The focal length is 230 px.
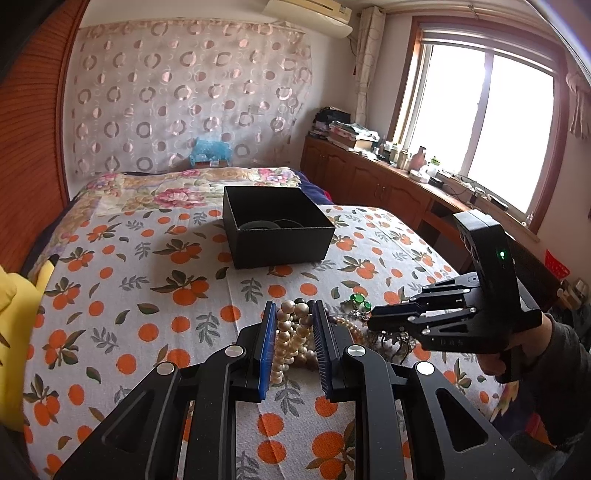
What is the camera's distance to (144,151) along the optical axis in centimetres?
153.7

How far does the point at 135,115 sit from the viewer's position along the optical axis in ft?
4.269

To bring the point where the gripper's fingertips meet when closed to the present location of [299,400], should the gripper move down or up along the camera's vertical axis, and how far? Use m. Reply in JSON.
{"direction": "down", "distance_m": 0.091}

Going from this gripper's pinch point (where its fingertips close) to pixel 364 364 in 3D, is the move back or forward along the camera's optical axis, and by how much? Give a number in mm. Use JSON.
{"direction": "back", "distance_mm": 64}

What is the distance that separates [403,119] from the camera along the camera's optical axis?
1.676 meters

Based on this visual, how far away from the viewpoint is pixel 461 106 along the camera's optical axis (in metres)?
1.207

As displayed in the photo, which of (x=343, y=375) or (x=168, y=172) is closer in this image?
(x=343, y=375)

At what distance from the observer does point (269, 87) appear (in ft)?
5.600

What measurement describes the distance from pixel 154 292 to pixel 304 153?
2.345m

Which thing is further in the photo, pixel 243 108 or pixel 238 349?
pixel 243 108

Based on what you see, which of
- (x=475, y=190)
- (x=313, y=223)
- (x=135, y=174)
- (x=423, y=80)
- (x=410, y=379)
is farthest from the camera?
(x=423, y=80)

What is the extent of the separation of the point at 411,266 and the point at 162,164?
2.101 meters

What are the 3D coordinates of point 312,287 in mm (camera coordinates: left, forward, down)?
(-21, 276, 45)

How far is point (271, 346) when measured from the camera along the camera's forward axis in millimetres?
86

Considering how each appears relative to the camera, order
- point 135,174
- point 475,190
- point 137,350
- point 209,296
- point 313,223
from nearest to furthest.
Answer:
1. point 137,350
2. point 209,296
3. point 313,223
4. point 135,174
5. point 475,190

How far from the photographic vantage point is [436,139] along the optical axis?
1522mm

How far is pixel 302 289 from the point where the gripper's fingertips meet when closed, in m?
0.141

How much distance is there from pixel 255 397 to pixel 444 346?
0.152 m

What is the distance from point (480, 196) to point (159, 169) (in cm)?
260.1

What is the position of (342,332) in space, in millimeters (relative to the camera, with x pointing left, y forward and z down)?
(-20, 91, 34)

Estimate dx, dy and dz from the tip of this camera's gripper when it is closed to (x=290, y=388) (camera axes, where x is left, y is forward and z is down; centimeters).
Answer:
(0.4, 3.9, 8.2)

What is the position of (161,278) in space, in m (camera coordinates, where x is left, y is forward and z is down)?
(0.156, 0.232, 0.032)

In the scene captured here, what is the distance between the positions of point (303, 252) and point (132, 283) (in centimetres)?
22.0

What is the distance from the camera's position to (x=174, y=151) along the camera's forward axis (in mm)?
1691

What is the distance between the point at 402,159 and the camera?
1.583 meters

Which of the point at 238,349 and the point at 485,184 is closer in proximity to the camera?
the point at 238,349

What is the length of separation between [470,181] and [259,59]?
2052 mm
